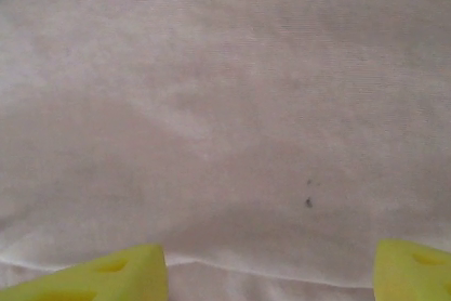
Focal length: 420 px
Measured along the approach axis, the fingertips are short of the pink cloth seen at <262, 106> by 8.3 cm.
